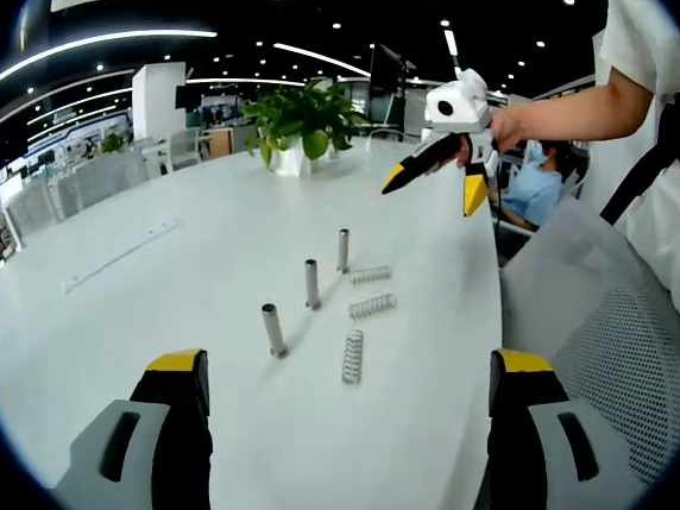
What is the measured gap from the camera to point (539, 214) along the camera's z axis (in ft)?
2.82

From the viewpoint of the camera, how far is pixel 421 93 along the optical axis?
474.8 centimetres

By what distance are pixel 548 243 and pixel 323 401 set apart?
1.059 ft

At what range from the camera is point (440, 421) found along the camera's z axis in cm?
15.5

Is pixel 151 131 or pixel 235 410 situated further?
pixel 151 131

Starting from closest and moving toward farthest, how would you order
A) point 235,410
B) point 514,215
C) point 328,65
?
point 235,410 → point 514,215 → point 328,65

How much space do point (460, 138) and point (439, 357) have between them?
0.942 feet

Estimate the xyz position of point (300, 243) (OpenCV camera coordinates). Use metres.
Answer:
(-0.062, -0.018, 0.387)

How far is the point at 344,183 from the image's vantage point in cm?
66.7

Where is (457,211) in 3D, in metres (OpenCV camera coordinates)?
(0.275, -0.102, 0.539)

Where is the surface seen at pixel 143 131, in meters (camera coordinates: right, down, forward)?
(-4.134, -2.527, 3.556)

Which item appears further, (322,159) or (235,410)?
(322,159)

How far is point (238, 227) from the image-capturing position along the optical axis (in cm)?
42.6

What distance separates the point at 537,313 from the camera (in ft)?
0.72

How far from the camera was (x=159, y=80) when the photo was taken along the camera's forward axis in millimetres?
3321

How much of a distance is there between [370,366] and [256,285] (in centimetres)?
16.8

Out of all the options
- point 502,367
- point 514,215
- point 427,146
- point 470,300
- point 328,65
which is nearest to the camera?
point 502,367

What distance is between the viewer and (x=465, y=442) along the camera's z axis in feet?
0.44

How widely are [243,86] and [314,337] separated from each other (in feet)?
22.59

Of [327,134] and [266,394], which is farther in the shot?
[327,134]

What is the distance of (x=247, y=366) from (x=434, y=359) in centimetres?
17.1

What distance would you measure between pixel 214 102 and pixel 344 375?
677.8 centimetres

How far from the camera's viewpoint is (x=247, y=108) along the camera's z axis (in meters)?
0.68
